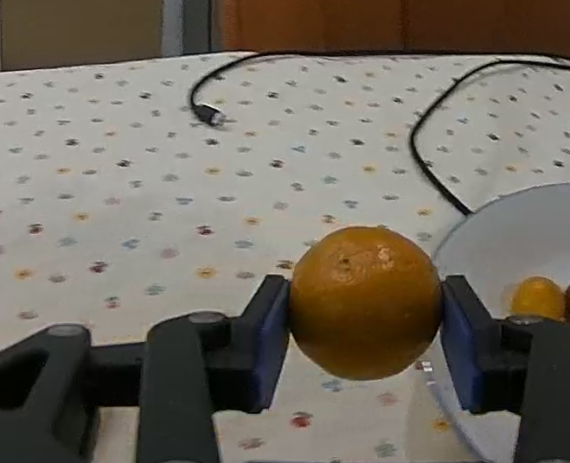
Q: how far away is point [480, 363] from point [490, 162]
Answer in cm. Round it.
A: Approx. 30 cm
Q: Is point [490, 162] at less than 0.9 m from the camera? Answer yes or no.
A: Yes
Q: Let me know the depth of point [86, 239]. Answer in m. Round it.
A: Approx. 0.31 m
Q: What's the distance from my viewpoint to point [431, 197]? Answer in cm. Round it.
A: Approx. 35 cm
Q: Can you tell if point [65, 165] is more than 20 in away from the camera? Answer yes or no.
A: No
